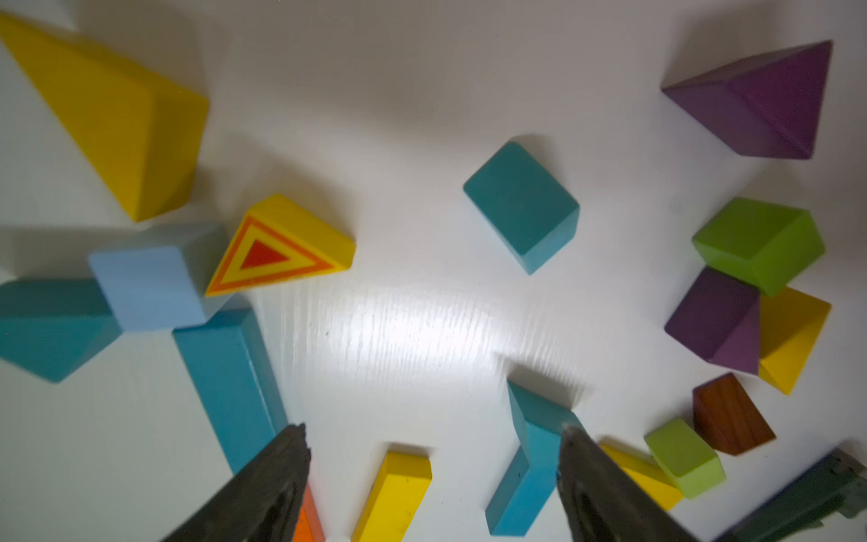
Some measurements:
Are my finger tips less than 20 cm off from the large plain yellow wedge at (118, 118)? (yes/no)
Yes.
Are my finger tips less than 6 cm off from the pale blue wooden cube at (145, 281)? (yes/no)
No.
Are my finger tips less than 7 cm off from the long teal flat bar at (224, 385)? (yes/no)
No.
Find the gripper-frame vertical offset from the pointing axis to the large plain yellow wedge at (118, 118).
8.5 cm up.
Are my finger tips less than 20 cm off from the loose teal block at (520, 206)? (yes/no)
Yes.
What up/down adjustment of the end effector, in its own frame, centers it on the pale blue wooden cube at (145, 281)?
3.7 cm up.
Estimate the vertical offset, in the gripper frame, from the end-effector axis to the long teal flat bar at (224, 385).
2.3 cm down.
